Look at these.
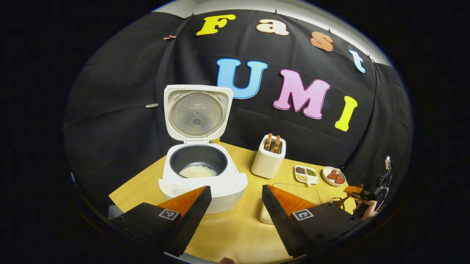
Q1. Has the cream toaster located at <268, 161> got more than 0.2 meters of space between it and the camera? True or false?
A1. True.

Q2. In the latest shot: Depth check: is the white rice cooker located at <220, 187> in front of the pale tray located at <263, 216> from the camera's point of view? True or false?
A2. True.

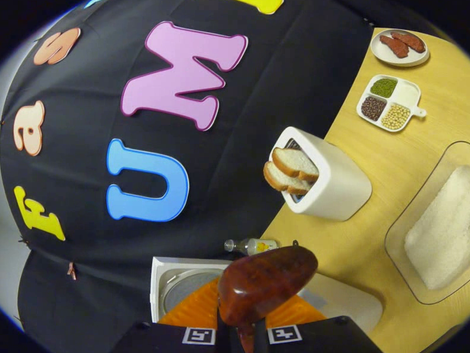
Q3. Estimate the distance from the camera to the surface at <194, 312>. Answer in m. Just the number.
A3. 0.076

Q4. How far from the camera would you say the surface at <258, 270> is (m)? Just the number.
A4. 0.072

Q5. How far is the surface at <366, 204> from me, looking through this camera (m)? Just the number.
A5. 0.347

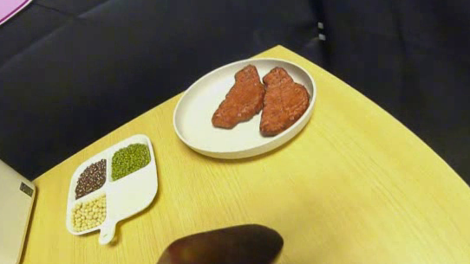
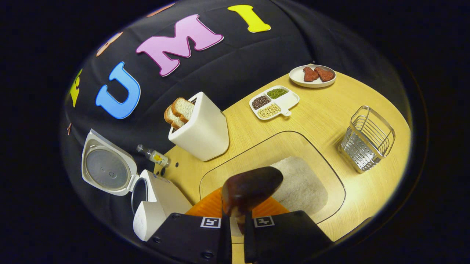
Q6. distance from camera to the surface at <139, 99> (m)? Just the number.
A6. 0.411

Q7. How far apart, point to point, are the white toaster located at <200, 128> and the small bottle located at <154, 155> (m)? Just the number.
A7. 0.351

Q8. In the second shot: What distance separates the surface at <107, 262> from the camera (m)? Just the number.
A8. 0.590

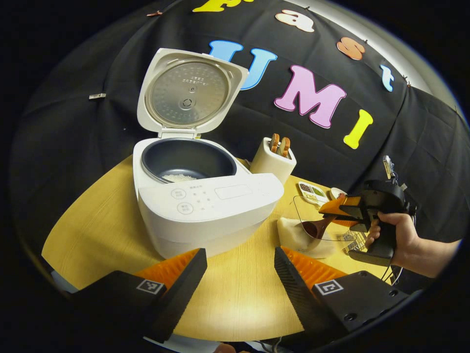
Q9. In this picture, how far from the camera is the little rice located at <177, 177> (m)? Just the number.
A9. 0.404

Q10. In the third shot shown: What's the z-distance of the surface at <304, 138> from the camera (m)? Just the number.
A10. 0.311

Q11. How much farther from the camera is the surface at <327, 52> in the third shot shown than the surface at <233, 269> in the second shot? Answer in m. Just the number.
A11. 0.694

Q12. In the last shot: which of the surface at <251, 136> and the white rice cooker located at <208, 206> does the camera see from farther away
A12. surface at <251, 136>

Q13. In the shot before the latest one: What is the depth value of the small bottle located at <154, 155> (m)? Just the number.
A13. 0.439

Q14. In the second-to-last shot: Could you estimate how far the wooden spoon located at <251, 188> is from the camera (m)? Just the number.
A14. 0.069

